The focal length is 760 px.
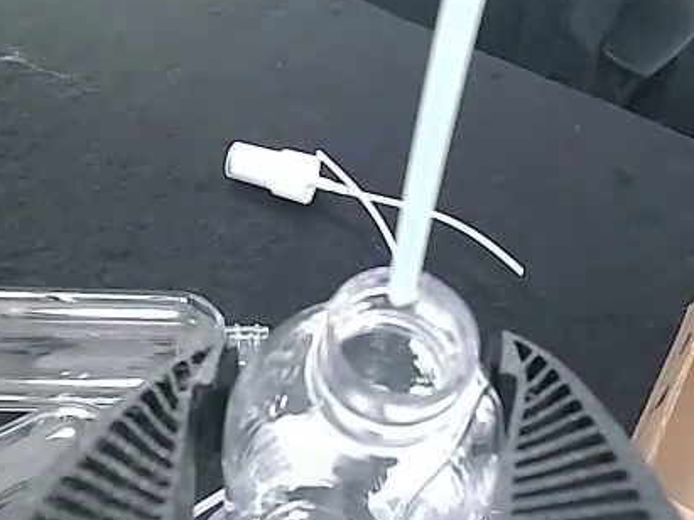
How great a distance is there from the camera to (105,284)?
0.315 m

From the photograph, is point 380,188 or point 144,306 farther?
point 380,188

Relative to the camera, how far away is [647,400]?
0.315 meters

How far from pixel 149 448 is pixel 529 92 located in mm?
404

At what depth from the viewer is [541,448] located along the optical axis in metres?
0.103

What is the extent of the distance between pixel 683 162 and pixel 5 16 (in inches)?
15.44

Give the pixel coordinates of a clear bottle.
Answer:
(368, 419)

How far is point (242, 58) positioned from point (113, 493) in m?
0.372

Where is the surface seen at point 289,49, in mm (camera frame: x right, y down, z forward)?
(-34, -125, 450)

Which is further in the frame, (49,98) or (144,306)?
(49,98)

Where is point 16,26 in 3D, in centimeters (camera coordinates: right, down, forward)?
(-18.6, -13.2, 42.5)

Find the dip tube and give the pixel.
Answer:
(453, 81)

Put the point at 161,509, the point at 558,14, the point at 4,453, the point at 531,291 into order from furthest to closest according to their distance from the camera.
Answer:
the point at 558,14 → the point at 531,291 → the point at 4,453 → the point at 161,509

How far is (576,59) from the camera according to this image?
0.736 m

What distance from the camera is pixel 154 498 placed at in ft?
0.315

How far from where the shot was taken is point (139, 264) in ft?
1.072

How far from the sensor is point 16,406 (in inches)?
10.51

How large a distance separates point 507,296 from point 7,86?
271 millimetres

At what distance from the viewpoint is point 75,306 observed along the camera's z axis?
0.290m
